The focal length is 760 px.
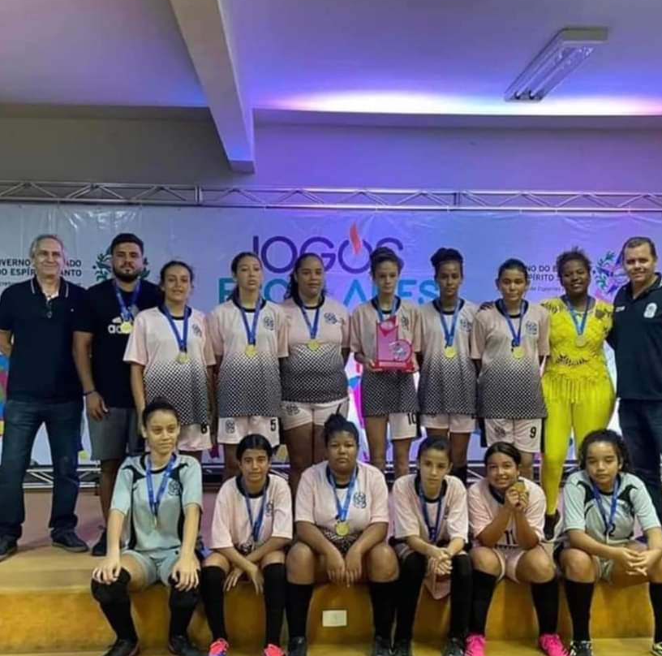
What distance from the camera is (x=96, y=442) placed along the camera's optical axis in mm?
3317

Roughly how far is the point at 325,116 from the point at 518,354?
2556 millimetres

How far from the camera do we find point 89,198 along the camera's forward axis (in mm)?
5211

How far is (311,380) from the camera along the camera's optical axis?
10.9ft

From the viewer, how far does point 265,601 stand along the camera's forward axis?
281 centimetres

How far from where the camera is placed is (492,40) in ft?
12.4

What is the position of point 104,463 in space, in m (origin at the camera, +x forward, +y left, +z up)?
(3.35, 0.99, -0.59)

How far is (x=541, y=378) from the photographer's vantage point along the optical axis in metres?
3.37

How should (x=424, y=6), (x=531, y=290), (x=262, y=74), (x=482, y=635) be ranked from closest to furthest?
(x=482, y=635) < (x=424, y=6) < (x=262, y=74) < (x=531, y=290)

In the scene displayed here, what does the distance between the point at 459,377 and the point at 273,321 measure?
87 centimetres

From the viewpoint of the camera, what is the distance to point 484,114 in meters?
5.12

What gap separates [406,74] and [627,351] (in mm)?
2036

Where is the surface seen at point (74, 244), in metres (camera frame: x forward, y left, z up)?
(5.09, 1.69, 0.54)

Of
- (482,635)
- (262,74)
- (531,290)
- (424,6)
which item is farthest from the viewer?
(531,290)

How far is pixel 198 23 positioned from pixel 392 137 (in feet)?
8.70

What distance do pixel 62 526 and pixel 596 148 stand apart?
4336 millimetres

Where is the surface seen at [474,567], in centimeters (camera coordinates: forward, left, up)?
(283, -54, -91)

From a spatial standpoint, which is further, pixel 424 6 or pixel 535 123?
pixel 535 123

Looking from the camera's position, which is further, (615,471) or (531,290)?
(531,290)

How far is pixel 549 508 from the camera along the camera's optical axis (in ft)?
11.4

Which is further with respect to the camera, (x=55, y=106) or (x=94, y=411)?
(x=55, y=106)

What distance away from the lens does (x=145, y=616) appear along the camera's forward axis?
2949mm

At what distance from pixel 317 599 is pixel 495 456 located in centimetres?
91
